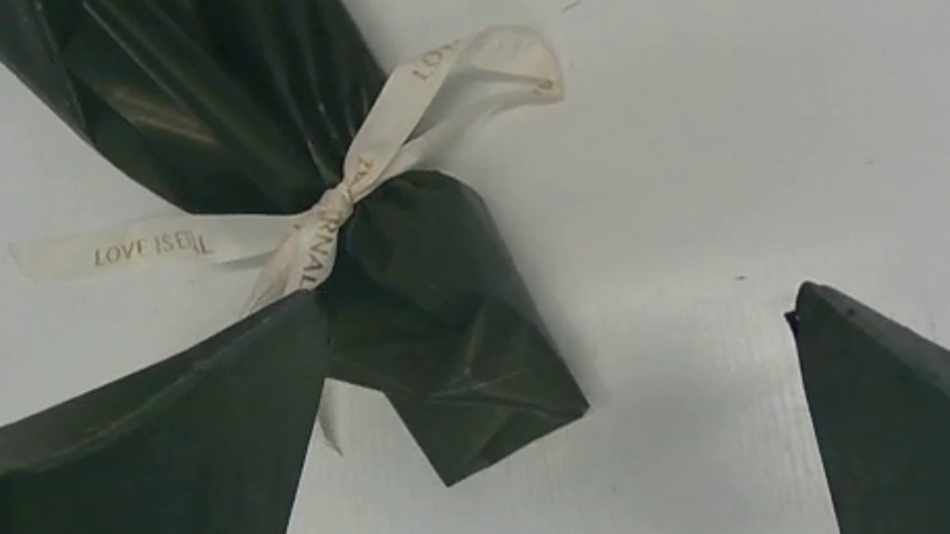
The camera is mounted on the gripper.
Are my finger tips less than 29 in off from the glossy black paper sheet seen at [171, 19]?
Yes.

